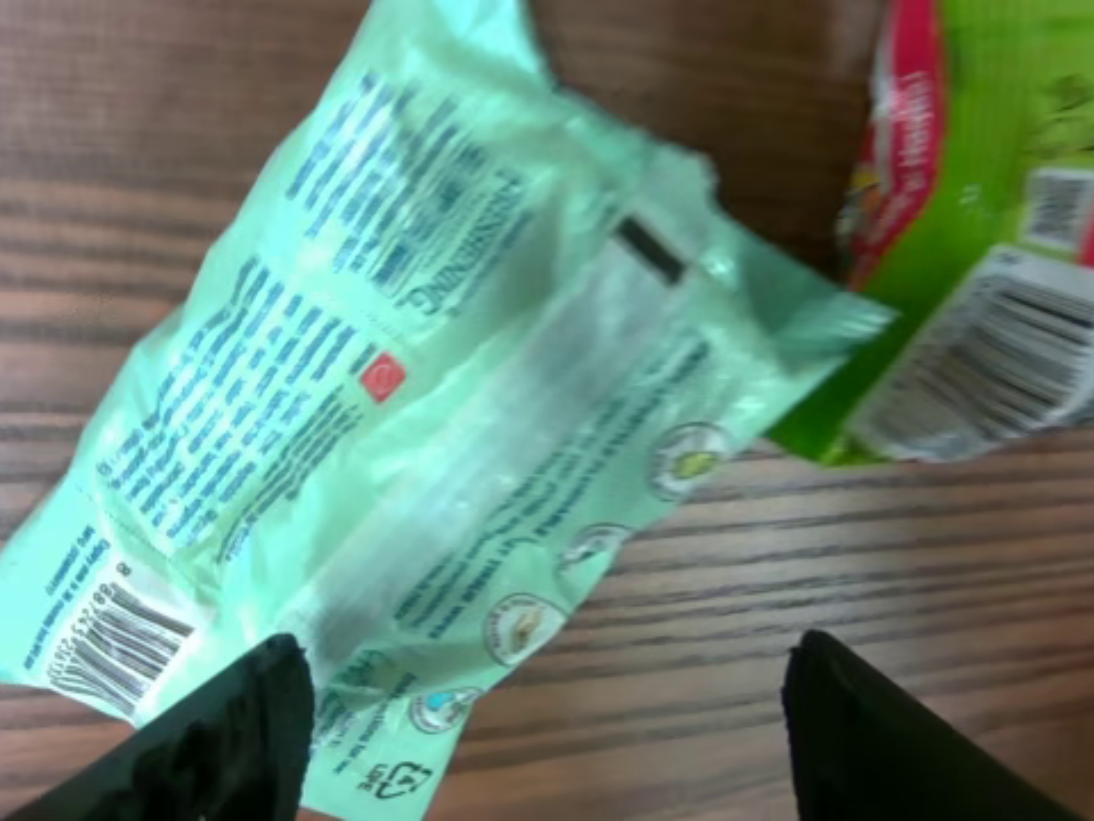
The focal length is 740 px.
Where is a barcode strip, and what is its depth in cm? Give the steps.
Pixel: (124, 639)
Endpoints: (70, 626), (156, 677)
Span in the image = sqrt((156 - 70)**2 + (677 - 626)**2) = 100 px
True span ~ 1.6 cm
Depth = focal length * true span / span in the image = 740 * 1.6 / 100 = 11.8 cm
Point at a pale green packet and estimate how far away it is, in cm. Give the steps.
Pixel: (488, 334)
Endpoints: (189, 298), (566, 615)
Span in the image = sqrt((566 - 189)**2 + (615 - 298)**2) = 493 px
True span ~ 7.2 cm
Depth = focal length * true span / span in the image = 740 * 7.2 / 493 = 10.8 cm
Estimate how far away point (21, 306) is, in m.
0.10
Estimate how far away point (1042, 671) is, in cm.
21.8
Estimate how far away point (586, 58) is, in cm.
11.0
